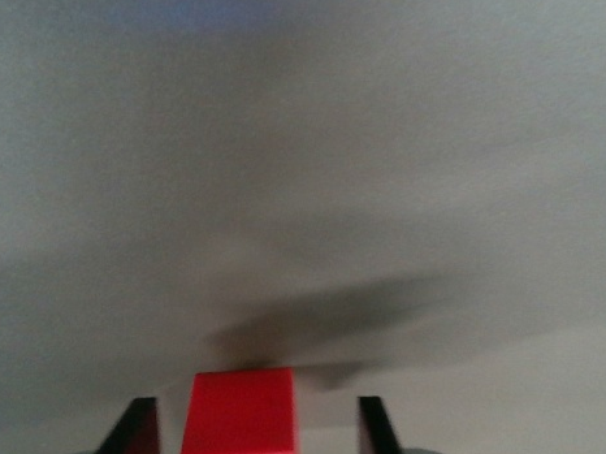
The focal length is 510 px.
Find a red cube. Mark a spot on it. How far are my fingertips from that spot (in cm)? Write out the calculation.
Where the fingertips would meet: at (257, 416), depth: about 16.4 cm
Red cube: at (239, 453), depth: about 15.1 cm
Ahead = object depth - fingertip depth = 15.1 - 16.4 = -1.3 cm
Right of the fingertips: about -0.4 cm
Down from the fingertips: about 0.6 cm
Distance = sqrt(ahead^2 + right^2 + down^2) = sqrt((-1.3)^2 + (-0.4)^2 + 0.6^2) = 1.5 cm
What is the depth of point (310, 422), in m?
0.193
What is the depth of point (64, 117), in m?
0.129
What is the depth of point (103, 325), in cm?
16.6
